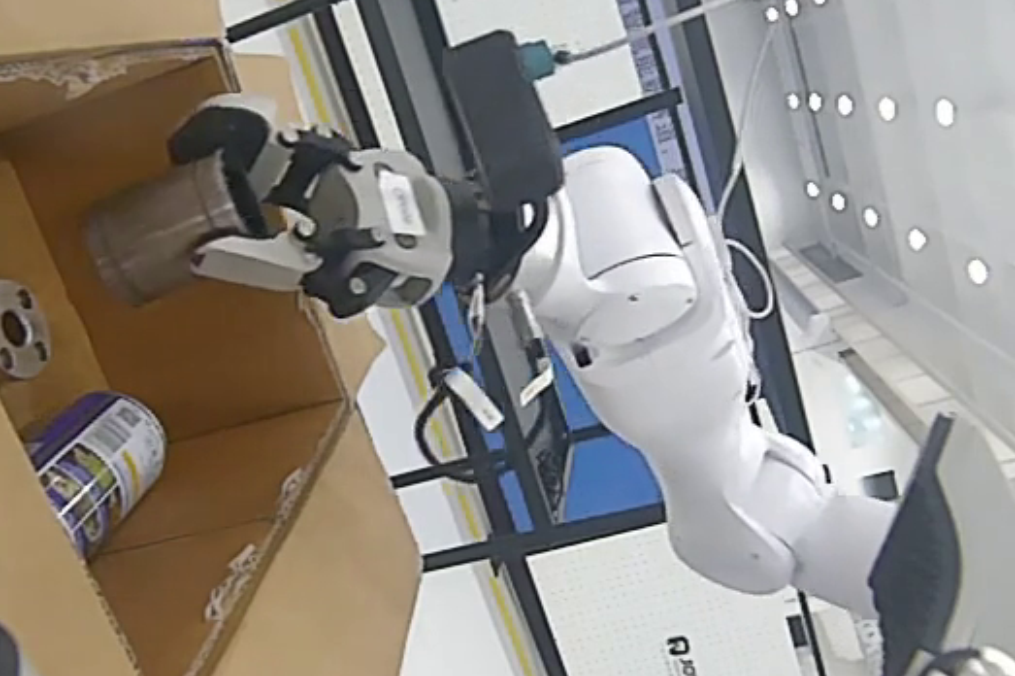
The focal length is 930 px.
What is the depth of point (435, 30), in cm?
132.1
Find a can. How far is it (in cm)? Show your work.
Pixel: (99, 453)
Edges: (63, 412), (133, 505)
Size in pixels = √((133 − 63)² + (505 − 412)²) = 116 px
True size ≈ 6.2 cm
Depth = focal length × true size / size in pixels = 930 × 6.2 / 116 = 49.7 cm
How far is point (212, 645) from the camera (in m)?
0.371
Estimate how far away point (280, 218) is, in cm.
49.6
